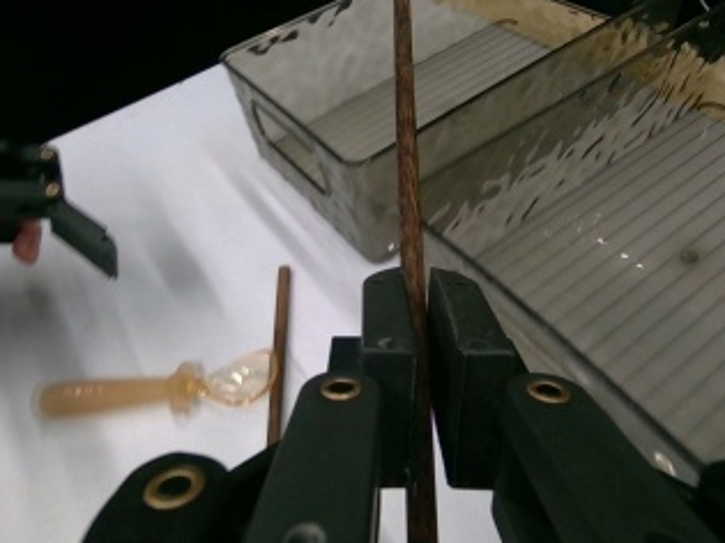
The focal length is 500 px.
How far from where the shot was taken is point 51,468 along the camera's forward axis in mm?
244

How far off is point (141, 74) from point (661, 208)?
50.6 cm

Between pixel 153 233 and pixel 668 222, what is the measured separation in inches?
12.50

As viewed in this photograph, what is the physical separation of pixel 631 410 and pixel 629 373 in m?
0.093

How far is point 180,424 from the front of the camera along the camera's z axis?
0.814 ft

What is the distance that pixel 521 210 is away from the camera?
0.283 meters

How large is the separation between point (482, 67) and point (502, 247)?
0.185 meters

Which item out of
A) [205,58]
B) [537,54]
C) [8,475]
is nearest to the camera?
[8,475]

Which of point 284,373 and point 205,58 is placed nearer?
point 284,373

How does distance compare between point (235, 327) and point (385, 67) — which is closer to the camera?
point (235, 327)

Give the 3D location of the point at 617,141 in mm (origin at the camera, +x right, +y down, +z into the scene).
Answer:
(153, -78, 298)

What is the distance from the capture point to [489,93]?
0.251 metres

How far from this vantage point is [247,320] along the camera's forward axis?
0.921 ft

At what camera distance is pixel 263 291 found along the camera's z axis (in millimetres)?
292

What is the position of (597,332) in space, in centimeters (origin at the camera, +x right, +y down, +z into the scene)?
(11.5, 3.0, 24.3)

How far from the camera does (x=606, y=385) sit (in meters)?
0.150

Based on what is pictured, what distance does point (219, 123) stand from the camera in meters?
0.406
